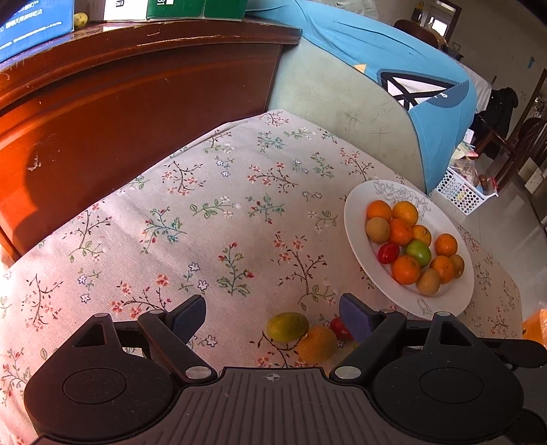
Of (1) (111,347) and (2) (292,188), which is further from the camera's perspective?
(2) (292,188)

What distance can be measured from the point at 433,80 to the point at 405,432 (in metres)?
0.389

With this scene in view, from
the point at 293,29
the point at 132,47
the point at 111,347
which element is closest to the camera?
the point at 111,347

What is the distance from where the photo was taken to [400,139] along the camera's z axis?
1.101 feet

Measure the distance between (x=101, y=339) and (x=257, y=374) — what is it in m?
0.066

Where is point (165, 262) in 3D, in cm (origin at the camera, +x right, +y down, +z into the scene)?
(-9.3, 2.2, 20.4)

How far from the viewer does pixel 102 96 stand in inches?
6.49

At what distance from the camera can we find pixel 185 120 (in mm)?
281

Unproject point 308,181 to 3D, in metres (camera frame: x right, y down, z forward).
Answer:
(0.043, -0.069, 0.312)

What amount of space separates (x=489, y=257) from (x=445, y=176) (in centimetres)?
90.2

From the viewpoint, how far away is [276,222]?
262 millimetres

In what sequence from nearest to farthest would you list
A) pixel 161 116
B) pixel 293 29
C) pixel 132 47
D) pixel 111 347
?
1. pixel 111 347
2. pixel 132 47
3. pixel 161 116
4. pixel 293 29

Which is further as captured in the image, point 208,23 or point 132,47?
point 208,23

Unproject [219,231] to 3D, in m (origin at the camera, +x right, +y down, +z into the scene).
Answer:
(-0.052, -0.005, 0.239)

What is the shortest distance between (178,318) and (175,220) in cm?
15.0

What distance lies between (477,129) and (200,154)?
2.479m

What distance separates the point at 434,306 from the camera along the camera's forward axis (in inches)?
8.76

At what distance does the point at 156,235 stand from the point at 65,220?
11.3cm

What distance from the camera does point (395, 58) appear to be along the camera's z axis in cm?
26.6

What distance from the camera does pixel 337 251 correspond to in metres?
0.255

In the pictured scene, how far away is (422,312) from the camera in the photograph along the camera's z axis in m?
0.213

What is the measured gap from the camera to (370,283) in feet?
0.782

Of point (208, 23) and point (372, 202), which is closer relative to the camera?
point (208, 23)
